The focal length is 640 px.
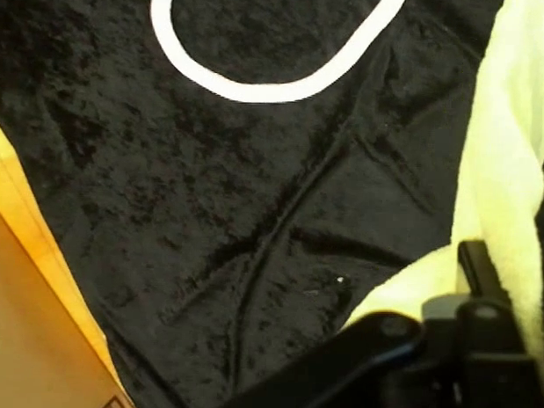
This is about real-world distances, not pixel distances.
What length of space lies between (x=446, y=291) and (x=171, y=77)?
0.433m

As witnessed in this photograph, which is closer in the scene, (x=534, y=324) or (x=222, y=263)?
(x=534, y=324)

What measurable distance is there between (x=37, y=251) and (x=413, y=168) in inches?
14.47

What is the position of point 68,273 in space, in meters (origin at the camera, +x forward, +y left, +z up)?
(0.644, 0.186, -0.065)

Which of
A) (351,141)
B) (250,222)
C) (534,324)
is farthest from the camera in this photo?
(250,222)

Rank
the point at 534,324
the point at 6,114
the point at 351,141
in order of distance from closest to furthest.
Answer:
the point at 534,324, the point at 351,141, the point at 6,114

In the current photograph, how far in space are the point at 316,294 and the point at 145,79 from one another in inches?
9.00

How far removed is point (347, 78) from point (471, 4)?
0.352 ft

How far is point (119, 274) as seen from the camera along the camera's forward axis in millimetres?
617

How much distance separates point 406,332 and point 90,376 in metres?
0.576

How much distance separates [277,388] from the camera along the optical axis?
0.104 m

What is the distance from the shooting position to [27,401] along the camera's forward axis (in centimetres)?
57.8

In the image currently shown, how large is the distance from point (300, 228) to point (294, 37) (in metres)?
0.155

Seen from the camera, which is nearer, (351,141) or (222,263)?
(351,141)

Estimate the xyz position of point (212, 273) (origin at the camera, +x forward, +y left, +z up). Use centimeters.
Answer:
(58.3, 5.0, -6.0)

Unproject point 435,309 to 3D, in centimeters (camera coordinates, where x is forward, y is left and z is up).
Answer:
(12.8, -3.3, -2.2)

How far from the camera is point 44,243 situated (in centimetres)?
64.4

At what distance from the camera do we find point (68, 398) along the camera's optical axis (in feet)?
2.004

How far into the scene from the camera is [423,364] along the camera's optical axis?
4.59 inches

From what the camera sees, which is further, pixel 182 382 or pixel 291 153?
pixel 182 382

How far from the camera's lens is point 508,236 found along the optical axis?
0.143 metres

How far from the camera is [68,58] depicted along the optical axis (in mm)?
574

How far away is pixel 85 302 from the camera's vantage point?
0.624 metres
